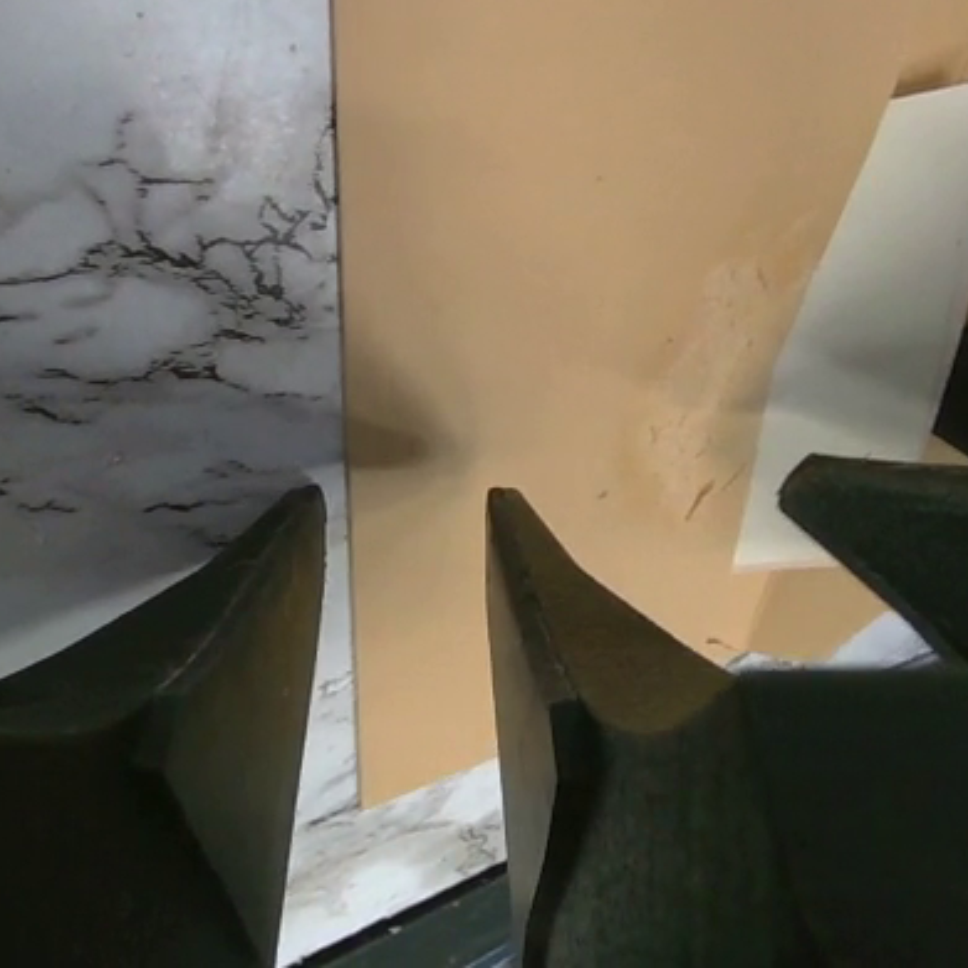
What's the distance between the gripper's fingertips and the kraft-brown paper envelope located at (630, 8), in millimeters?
79 mm from the fingertips.
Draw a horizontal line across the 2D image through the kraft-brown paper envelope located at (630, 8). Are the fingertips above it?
No.
